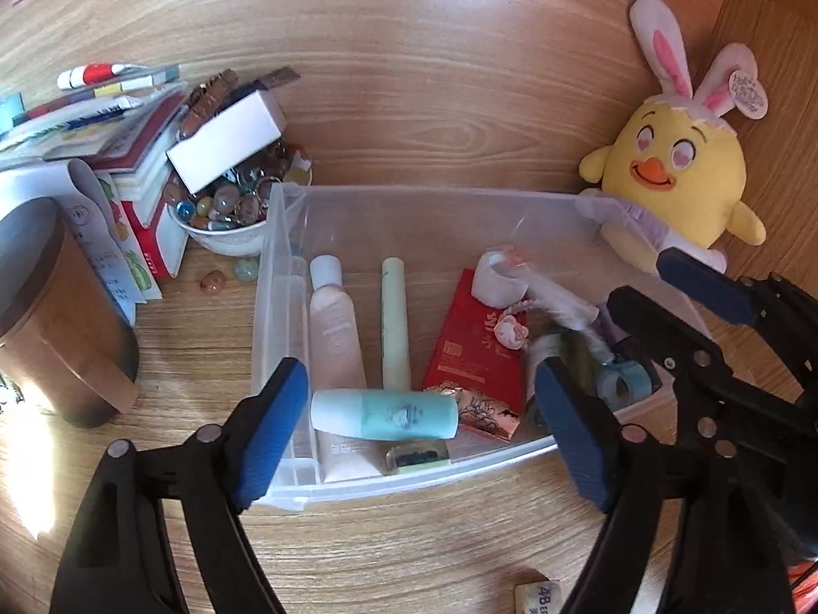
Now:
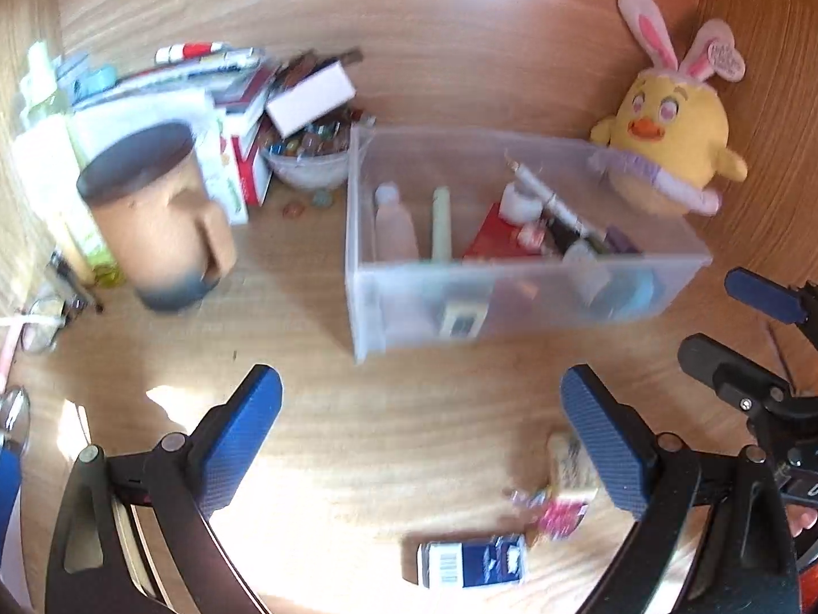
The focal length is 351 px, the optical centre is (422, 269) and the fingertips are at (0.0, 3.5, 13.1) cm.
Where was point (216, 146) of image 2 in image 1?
[106, 217]
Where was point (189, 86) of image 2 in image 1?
[57, 153]
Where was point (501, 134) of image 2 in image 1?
[473, 190]
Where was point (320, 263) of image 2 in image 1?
[244, 364]
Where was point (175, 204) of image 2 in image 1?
[48, 339]
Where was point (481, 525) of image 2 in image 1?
out of view
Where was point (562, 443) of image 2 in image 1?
[531, 594]
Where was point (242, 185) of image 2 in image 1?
[146, 259]
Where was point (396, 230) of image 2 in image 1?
[333, 328]
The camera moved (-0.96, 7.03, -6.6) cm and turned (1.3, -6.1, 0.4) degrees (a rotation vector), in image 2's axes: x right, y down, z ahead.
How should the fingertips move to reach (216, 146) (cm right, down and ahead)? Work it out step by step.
Same point in image 1: (106, 217)
Lens distortion: too large to triangulate
Depth ≈ 22.2 cm
Right of the camera ≈ -15.7 cm
Down from the camera ≈ -9.4 cm
Offset = (right, down, depth) − fingertips = (-15.7, -9.4, 22.2) − (0.0, 3.5, 13.1) = (-15.7, -12.9, 9.1) cm
Between the fingers? no
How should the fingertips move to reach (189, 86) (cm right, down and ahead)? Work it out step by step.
Same point in image 1: (57, 153)
Lens distortion: too large to triangulate
Depth ≈ 17.8 cm
Right of the camera ≈ -16.1 cm
Down from the camera ≈ -12.7 cm
Offset = (right, down, depth) − fingertips = (-16.1, -12.7, 17.8) − (0.0, 3.5, 13.1) = (-16.1, -16.2, 4.7) cm
Between the fingers? no
